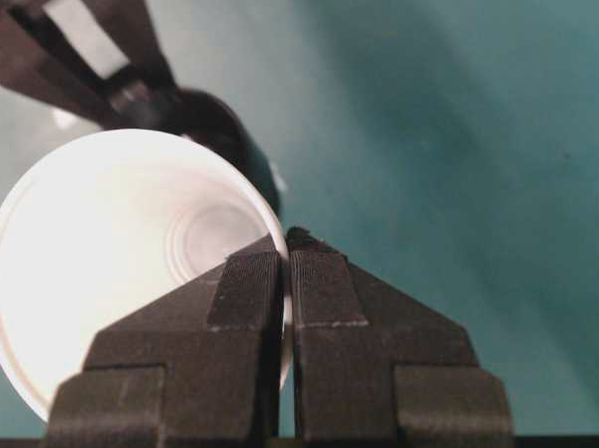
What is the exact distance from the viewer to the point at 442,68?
0.39 meters

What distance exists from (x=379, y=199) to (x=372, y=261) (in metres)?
0.04

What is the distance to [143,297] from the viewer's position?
18.6 centimetres

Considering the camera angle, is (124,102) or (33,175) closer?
(33,175)

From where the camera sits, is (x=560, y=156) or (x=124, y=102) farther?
(x=560, y=156)

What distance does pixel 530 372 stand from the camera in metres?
0.34

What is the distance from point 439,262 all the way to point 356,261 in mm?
47

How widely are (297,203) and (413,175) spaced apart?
0.234ft

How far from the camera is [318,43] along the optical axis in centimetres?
41.1

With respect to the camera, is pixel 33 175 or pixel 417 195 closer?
pixel 33 175

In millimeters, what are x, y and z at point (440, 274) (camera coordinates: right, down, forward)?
(80, 29, 365)

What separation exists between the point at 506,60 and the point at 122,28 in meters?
0.24

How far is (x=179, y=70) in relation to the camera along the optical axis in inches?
16.98

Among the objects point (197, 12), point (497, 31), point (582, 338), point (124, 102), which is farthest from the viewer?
point (197, 12)

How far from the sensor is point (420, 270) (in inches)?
14.48

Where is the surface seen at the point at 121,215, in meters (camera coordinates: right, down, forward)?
(-0.050, -0.002, 0.179)

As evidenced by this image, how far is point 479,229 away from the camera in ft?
1.20

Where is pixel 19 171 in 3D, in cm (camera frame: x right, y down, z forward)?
(-19.5, -3.6, 44.7)

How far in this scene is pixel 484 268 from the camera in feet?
1.18

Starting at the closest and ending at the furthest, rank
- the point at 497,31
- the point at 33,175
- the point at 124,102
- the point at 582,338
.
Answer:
the point at 33,175, the point at 124,102, the point at 582,338, the point at 497,31

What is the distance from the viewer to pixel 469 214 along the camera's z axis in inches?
14.47

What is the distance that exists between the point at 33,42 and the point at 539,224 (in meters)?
0.27

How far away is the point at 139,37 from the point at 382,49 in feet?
0.68
